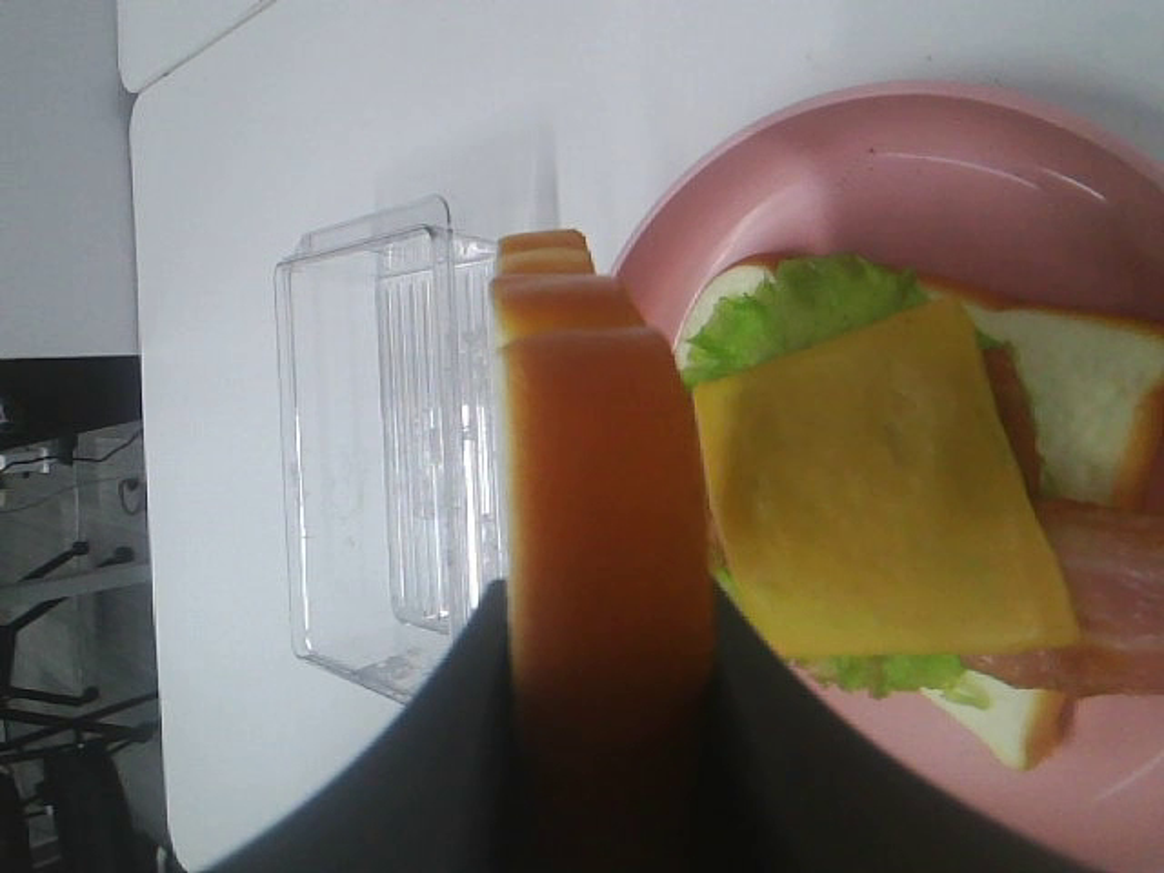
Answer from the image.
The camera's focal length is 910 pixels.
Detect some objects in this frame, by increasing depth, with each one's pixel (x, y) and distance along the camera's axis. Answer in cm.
- bacon slice: [1112, 561]; 19.1 cm
- bacon slice: [1010, 393]; 20.3 cm
- yellow cheese slice: [868, 495]; 22.3 cm
- pink plate: [1008, 195]; 22.6 cm
- green lettuce: [810, 301]; 24.5 cm
- clear plastic container: [397, 528]; 44.3 cm

